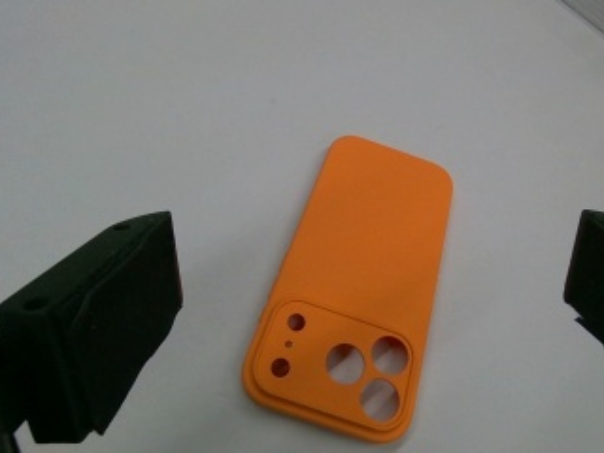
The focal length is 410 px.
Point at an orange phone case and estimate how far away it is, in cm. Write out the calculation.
Location: (369, 255)
Opposite edges: (282, 262), (431, 312)
Apparent size = sqrt((431 - 282)^2 + (312 - 262)^2) = 157 px
True size: about 7.4 cm
Depth = focal length * true size / apparent size = 410 * 7.4 / 157 = 19.3 cm
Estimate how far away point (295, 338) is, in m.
0.17
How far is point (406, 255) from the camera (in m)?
0.21
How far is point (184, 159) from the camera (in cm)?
22.2
